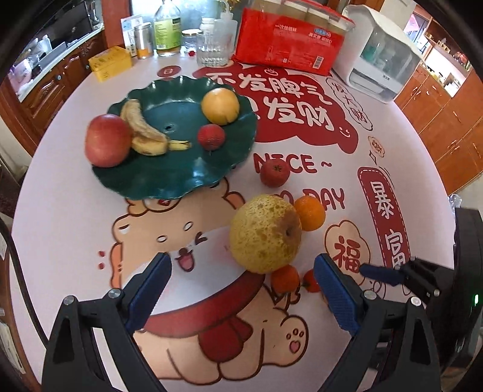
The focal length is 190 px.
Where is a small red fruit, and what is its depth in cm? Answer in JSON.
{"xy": [275, 170], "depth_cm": 20.5}
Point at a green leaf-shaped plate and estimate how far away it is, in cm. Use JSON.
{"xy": [170, 104], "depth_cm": 25.6}
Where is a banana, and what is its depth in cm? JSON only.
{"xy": [148, 140], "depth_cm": 18.6}
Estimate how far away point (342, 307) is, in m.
0.070
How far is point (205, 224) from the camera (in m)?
0.197
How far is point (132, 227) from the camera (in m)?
0.182
